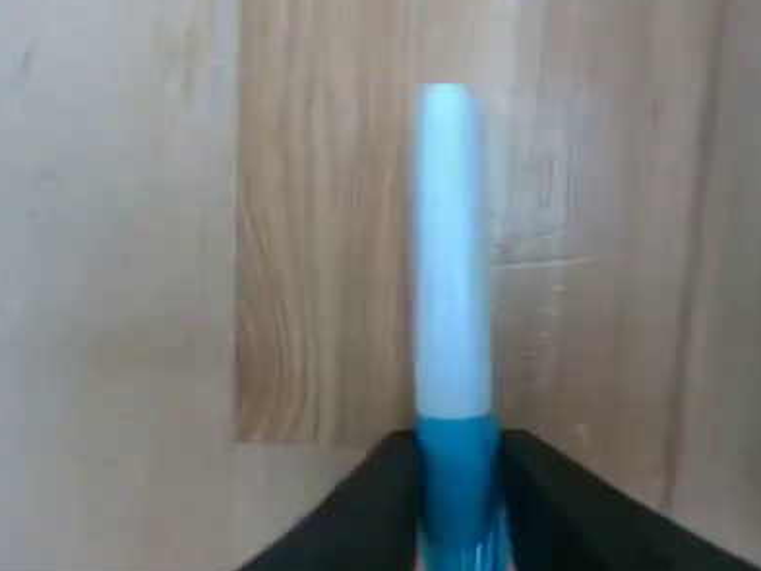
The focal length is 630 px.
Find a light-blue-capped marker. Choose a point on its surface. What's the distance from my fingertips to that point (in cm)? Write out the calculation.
Where the fingertips would meet: at (459, 447), depth ≈ 10.9 cm
Light-blue-capped marker: at (456, 426), depth ≈ 9.3 cm
Forward = object depth − fingertip depth = 9.3 − 10.9 = -1.6 cm
Right of the fingertips ≈ -0.2 cm
Down from the fingertips ≈ -0.6 cm
Distance = √(forward² + right² + down²) = √((-1.6)² + (-0.2)² + (-0.6)²) = 1.7 cm
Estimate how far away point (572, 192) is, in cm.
10.0
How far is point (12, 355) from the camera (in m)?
0.10
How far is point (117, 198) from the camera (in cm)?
9.3
